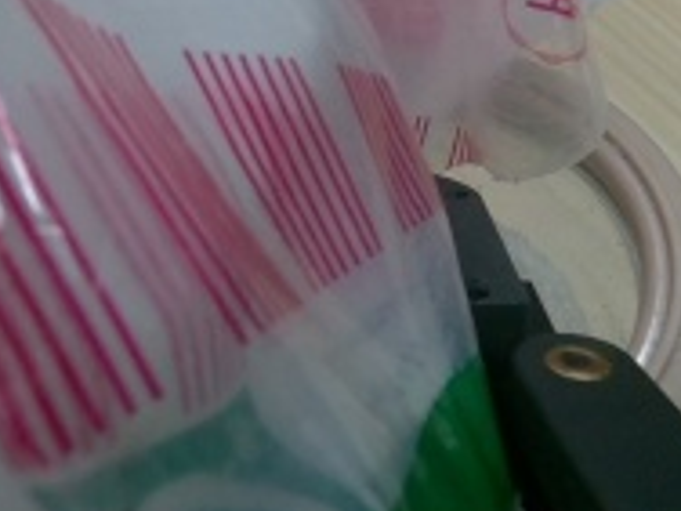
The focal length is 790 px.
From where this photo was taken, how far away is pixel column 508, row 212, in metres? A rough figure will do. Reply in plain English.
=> The estimated depth of pixel column 508, row 212 from the camera is 0.23 m.
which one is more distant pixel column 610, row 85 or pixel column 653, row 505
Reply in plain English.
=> Of the pair pixel column 610, row 85 and pixel column 653, row 505, the one farther out is pixel column 610, row 85.
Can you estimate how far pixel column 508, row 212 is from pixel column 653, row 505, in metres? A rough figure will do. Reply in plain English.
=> Pixel column 508, row 212 lies at a distance from pixel column 653, row 505 of about 0.18 m.
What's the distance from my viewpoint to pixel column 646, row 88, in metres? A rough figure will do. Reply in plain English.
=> From where the picture was taken, pixel column 646, row 88 is about 0.25 m away.
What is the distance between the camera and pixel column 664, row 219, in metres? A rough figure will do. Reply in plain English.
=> The distance from the camera to pixel column 664, row 219 comes out to 0.10 m.
